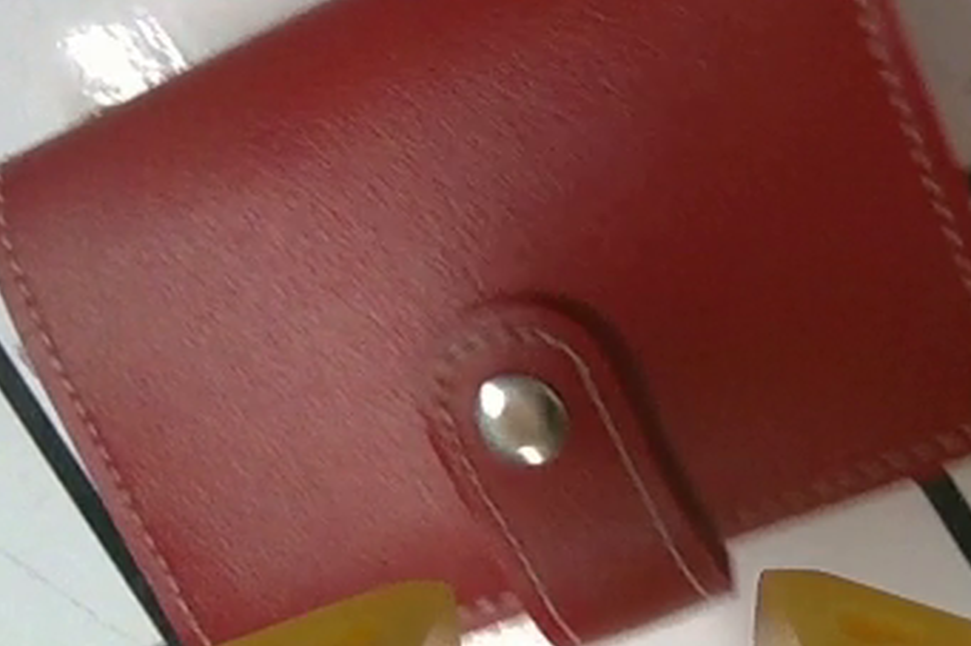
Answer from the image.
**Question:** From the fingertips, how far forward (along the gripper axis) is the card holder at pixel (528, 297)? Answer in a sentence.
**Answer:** The forward offset of the card holder at pixel (528, 297) from the gripper's fingertips along the gripper's pointing direction is 3.6 centimetres.

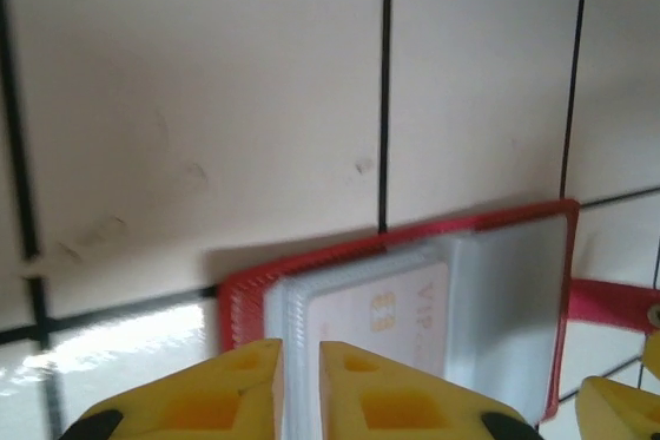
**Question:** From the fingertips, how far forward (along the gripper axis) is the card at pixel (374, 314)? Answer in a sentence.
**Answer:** The forward offset of the card at pixel (374, 314) from the gripper's fingertips along the gripper's pointing direction is 4.3 centimetres.

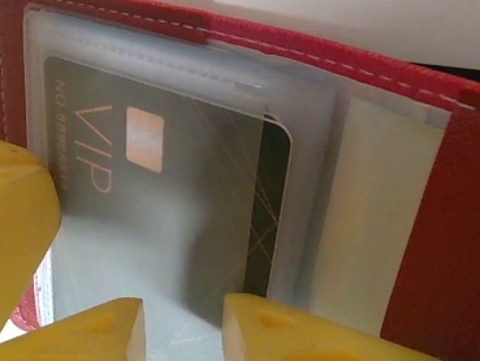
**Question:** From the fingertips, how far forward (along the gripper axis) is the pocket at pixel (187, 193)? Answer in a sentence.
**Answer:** The forward offset of the pocket at pixel (187, 193) from the gripper's fingertips along the gripper's pointing direction is 1.2 centimetres.

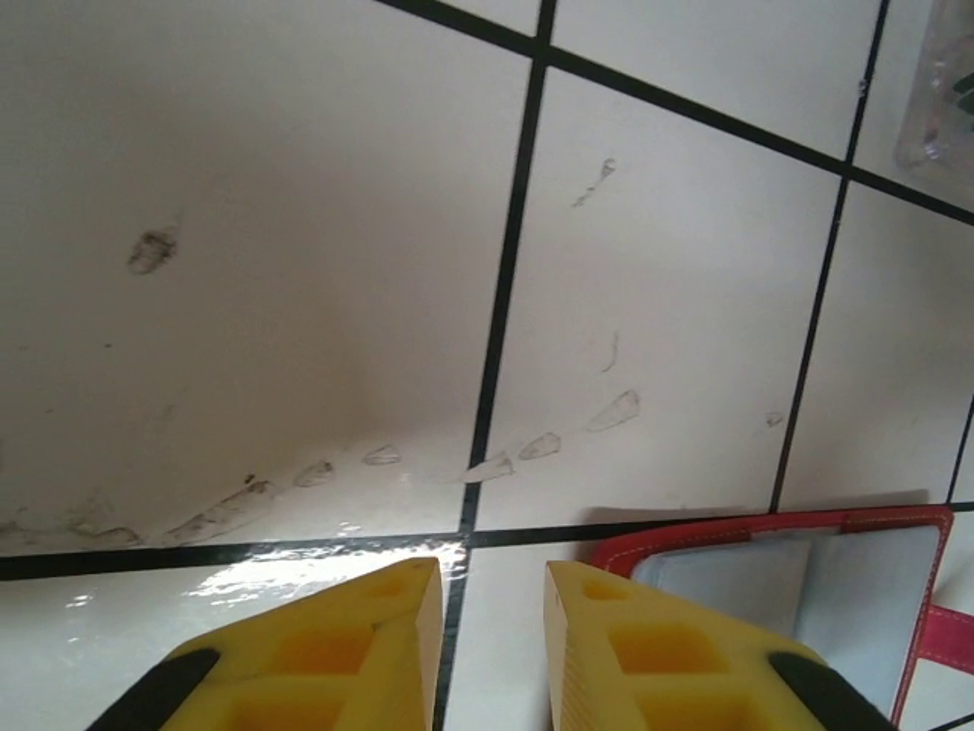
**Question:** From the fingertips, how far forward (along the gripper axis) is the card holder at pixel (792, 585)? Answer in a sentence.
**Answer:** The forward offset of the card holder at pixel (792, 585) from the gripper's fingertips along the gripper's pointing direction is 5.8 centimetres.

